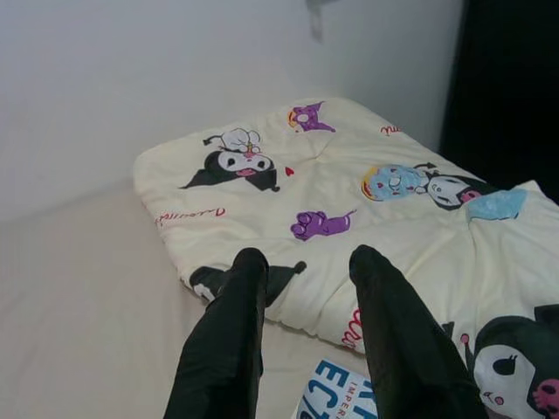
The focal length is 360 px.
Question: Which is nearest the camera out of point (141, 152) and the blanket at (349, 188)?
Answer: I'd say the blanket at (349, 188).

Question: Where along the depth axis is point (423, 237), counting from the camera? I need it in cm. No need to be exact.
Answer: That's 51 centimetres.

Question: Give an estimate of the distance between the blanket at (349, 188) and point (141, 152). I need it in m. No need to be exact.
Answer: Roughly 0.51 metres in a straight line.

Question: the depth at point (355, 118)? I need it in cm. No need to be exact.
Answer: About 90 centimetres from the camera.

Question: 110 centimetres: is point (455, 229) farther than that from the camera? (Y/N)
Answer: N

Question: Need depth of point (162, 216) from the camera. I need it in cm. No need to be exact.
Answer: The camera is 70 centimetres from point (162, 216).

